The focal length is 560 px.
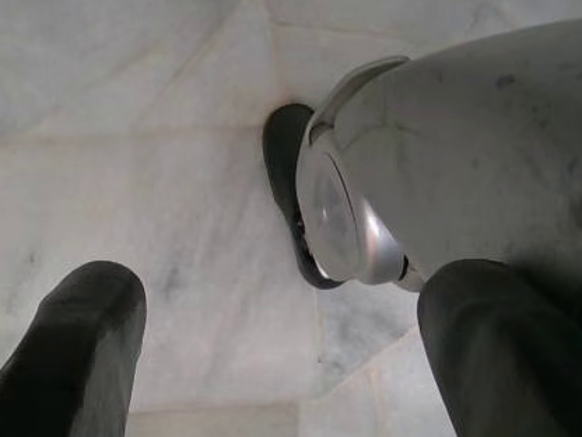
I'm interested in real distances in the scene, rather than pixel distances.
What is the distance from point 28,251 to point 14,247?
0.01 m

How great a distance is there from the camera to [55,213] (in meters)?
0.56

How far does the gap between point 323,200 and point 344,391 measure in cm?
38.5

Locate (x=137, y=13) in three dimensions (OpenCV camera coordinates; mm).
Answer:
(-147, -196, 544)

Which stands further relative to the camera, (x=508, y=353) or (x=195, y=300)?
(x=195, y=300)

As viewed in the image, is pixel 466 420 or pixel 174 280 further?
pixel 174 280

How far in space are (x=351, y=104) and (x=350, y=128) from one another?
0.035 feet

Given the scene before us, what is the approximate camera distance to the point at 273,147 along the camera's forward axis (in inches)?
21.79

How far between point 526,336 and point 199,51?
1.724 feet

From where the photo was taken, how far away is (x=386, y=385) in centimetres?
62.6

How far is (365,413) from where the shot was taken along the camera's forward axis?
636 millimetres

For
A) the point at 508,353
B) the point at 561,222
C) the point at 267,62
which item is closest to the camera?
the point at 508,353

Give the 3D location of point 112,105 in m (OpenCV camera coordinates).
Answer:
(-0.175, -0.110, 0.550)

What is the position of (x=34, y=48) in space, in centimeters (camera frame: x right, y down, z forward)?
(-24.7, -16.4, 53.5)

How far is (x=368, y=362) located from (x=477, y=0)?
380 mm

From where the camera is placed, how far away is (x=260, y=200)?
584mm

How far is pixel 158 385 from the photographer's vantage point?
614 mm

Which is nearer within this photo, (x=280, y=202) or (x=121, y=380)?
(x=121, y=380)

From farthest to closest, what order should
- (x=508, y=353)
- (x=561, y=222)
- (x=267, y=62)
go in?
(x=267, y=62) > (x=561, y=222) > (x=508, y=353)

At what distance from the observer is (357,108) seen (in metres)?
0.23

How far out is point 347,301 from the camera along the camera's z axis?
609mm

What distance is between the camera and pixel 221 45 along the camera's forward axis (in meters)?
0.56

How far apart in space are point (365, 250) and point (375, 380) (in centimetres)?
41.3
